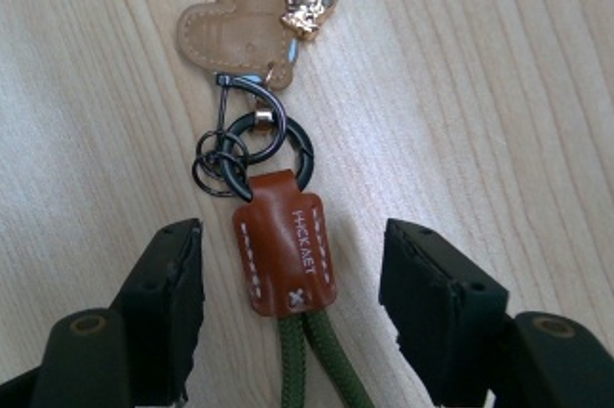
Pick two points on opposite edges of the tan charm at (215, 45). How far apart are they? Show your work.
Real span ~ 3.2 cm
Opposite edges: (177, 45), (287, 45)
Apparent span = 287 - 177 = 110 px
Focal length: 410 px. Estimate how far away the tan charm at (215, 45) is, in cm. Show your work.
Depth = focal length * real span / apparent span = 410 * 3.2 / 110 = 11.9 cm
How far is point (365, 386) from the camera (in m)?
0.128
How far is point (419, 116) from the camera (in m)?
0.123
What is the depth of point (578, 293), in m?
0.126
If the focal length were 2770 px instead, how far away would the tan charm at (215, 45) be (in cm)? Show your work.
Depth = focal length * real span / apparent span = 2770 * 3.2 / 110 = 80.6 cm
